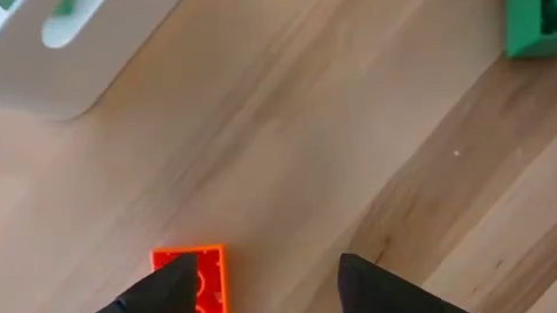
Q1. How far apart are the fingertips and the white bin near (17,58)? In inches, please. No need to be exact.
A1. 4

